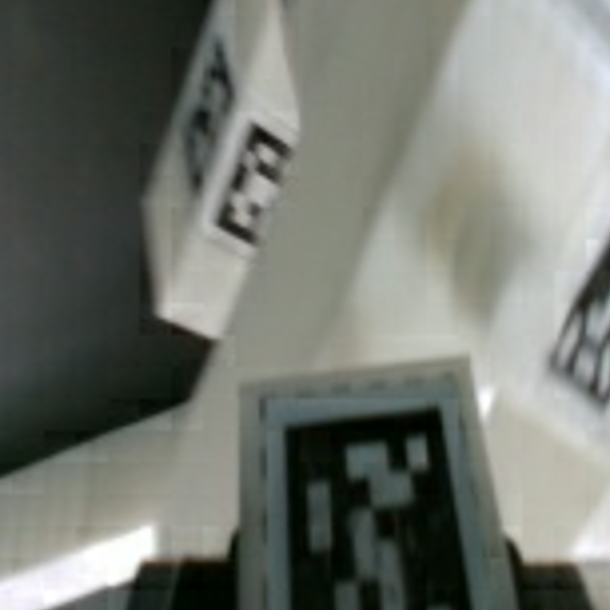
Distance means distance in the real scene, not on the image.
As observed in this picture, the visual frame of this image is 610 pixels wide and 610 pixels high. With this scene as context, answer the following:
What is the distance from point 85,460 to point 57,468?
0.013m

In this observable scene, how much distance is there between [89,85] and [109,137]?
0.042ft

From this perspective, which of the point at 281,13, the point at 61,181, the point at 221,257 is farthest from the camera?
the point at 61,181

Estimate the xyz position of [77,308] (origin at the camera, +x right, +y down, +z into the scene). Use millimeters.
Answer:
(-86, 1, 244)

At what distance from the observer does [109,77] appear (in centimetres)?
19.9

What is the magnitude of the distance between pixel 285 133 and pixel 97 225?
0.087 meters

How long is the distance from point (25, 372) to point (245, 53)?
0.140 metres

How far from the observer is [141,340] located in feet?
0.838

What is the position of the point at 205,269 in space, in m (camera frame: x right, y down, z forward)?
(-0.029, -0.006, 0.186)

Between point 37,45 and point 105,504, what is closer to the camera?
point 37,45

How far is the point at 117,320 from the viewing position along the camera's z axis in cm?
24.9

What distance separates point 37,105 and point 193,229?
0.197 feet

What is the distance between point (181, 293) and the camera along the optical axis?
0.187 meters

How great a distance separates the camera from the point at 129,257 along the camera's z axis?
0.235 meters

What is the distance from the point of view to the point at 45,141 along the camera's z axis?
0.208 m

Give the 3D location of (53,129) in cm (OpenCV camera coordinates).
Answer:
(-8.1, -3.2, 20.7)

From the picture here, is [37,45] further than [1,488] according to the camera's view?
No

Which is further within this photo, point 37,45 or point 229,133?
point 37,45

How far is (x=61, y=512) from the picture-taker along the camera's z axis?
0.273 meters

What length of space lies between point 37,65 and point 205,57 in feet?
0.175

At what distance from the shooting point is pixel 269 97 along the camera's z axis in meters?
0.167

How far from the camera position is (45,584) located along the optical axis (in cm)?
27.2

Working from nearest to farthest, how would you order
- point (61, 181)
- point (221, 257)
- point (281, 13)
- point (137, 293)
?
1. point (281, 13)
2. point (221, 257)
3. point (61, 181)
4. point (137, 293)
